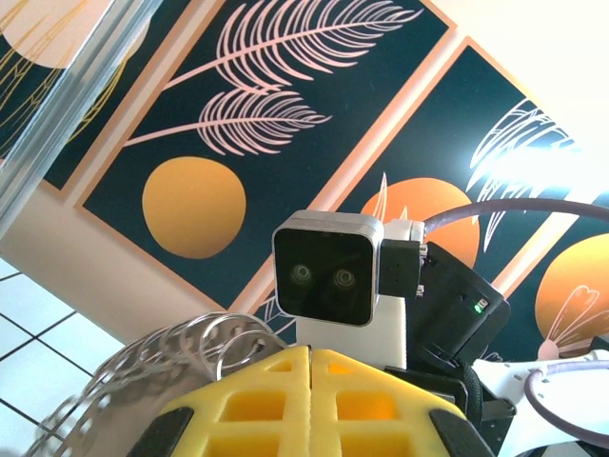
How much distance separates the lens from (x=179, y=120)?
0.624 m

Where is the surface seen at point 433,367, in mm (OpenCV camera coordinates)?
(78, 81, 222)

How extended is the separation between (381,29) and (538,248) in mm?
470

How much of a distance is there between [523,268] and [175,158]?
64.8 centimetres

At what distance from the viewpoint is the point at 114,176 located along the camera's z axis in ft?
2.088

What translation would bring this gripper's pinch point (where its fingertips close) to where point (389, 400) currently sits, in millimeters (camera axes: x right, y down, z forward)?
(15, -3, -25)

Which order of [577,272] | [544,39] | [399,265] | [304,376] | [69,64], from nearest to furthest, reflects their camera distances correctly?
[304,376]
[399,265]
[69,64]
[544,39]
[577,272]

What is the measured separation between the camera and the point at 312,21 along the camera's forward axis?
0.603 m

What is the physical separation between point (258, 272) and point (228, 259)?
0.187 feet

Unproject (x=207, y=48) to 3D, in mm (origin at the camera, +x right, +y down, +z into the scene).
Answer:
(-154, -296, 606)

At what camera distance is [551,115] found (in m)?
0.635

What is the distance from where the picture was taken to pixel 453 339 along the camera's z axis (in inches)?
8.66

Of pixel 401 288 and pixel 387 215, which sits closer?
pixel 401 288

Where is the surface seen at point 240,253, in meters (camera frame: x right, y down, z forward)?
(-0.110, 0.041, 0.664)

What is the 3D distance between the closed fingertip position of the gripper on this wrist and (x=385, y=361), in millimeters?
91

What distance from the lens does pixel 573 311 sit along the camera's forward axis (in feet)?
2.284

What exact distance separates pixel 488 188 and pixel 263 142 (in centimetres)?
39.9

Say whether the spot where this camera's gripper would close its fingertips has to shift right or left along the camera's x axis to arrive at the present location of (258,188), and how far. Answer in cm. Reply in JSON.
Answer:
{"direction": "left", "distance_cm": 7.7}

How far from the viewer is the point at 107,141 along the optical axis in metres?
0.627

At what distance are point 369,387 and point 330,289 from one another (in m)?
0.080

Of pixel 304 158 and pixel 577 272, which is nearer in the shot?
pixel 304 158

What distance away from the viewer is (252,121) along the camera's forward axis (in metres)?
0.628

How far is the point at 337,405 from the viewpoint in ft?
0.225

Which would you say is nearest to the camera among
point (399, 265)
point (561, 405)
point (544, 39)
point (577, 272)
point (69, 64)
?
point (399, 265)

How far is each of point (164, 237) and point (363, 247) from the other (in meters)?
0.577

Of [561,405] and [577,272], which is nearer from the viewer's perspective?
[561,405]

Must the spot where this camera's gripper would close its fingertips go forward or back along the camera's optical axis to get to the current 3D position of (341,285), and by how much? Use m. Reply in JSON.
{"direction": "forward", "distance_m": 0.056}
